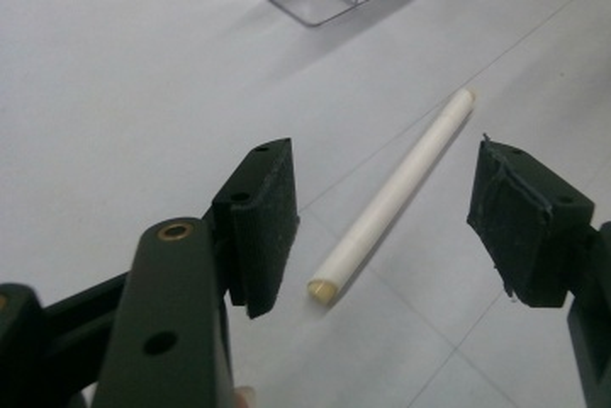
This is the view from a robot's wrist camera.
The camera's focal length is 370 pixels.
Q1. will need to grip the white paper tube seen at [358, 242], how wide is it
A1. Approx. 1.3 centimeters

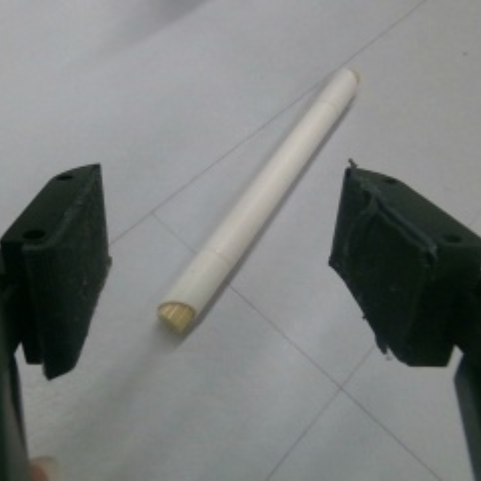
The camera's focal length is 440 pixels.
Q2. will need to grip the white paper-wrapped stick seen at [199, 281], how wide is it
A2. Approx. 1.2 centimeters

